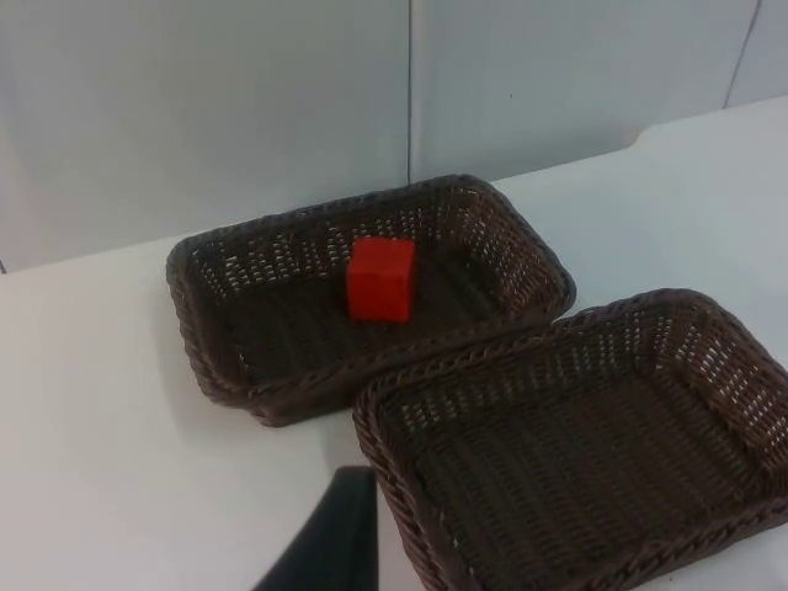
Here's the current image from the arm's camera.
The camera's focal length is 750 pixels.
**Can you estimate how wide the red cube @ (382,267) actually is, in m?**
Around 0.052m across.

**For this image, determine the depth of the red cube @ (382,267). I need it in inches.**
23.0in.

